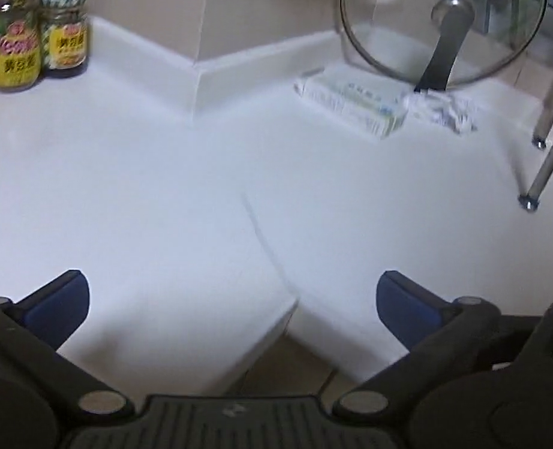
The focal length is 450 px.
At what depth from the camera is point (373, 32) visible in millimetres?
739

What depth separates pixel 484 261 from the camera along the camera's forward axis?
377 millimetres

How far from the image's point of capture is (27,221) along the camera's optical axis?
11.45 inches

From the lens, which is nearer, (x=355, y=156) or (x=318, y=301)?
(x=318, y=301)

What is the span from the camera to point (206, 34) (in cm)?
40.8

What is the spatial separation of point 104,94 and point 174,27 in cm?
11.0

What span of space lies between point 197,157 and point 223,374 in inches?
8.44

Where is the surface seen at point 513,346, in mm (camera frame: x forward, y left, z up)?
(87, -53, -28)

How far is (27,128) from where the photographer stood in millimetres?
373

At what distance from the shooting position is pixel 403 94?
0.597 metres

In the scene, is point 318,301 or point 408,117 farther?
point 408,117

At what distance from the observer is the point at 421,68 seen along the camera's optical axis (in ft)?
2.316

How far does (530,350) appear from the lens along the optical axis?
7.4 cm

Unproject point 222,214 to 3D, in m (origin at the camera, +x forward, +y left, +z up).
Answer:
(0.349, 0.042, 0.008)

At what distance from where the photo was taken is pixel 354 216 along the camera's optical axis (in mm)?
385

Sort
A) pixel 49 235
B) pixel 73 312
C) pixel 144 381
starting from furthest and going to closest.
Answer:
1. pixel 49 235
2. pixel 144 381
3. pixel 73 312

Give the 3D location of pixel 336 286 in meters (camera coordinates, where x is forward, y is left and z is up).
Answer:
(0.317, -0.043, -0.045)

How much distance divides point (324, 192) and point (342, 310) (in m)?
0.132

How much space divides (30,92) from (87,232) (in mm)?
233

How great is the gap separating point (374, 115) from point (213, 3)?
8.89 inches

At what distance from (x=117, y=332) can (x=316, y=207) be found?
201mm

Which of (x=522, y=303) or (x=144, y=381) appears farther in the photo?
(x=522, y=303)

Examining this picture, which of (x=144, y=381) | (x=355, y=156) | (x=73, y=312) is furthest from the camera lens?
(x=355, y=156)
